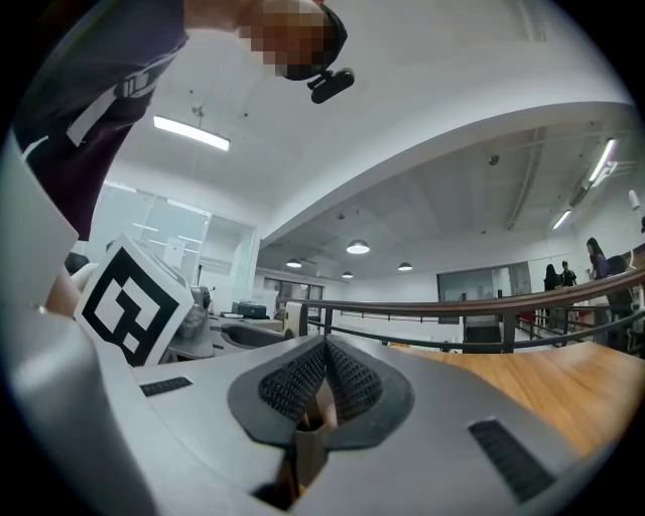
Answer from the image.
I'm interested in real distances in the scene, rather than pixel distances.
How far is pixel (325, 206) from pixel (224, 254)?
301.2 cm
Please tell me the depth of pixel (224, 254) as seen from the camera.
349.9 cm
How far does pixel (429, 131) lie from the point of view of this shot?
97.7 cm
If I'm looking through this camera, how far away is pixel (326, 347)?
9.4 cm
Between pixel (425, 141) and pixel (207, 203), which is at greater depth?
pixel (207, 203)
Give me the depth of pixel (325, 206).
206.1 cm
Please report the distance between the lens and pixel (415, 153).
116.3 cm
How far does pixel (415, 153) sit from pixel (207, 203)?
394.3 cm
